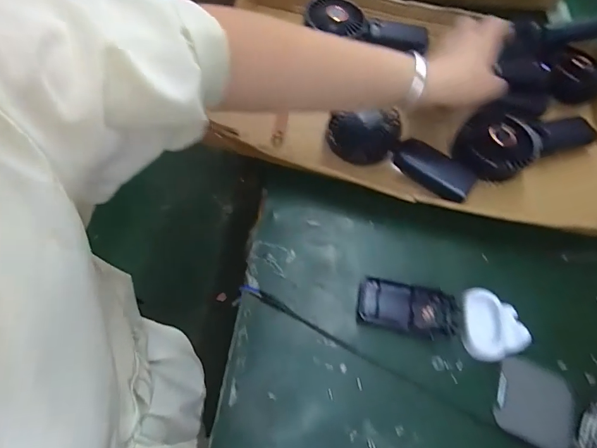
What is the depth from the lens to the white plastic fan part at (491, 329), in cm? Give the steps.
Edge pixels: (487, 290), (487, 363)
True size parallel to the image plane: about 7.2 cm
Size in pixels = 363 - 290 = 73 px
Focal length: about 390 px
Distance from the camera = focal length * true size / size in pixels = 390 * 7.2 / 73 = 38.5 cm
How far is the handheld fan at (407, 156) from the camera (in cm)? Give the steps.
Edge pixels: (328, 122), (475, 178)
True size parallel to the image plane: about 19.3 cm
Size in pixels = sqrt((475 - 328)^2 + (178 - 122)^2) = 157 px
Distance from the camera = focal length * true size / size in pixels = 390 * 19.3 / 157 = 47.9 cm
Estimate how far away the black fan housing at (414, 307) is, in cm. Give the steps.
Edge pixels: (357, 299), (459, 319)
True size parallel to the image plane: about 10.3 cm
Size in pixels = sqrt((459 - 357)^2 + (319 - 299)^2) = 104 px
Distance from the camera = focal length * true size / size in pixels = 390 * 10.3 / 104 = 38.6 cm
